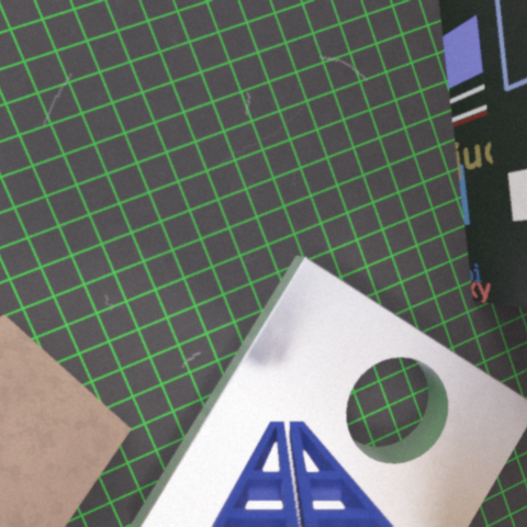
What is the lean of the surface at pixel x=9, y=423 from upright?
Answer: 35°
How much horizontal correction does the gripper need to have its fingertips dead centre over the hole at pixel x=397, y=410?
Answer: 4.3 cm
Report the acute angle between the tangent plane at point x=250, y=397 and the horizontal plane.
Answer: 0°
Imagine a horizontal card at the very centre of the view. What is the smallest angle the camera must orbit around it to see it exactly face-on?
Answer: 10°
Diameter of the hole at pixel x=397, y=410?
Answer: 3.6 cm
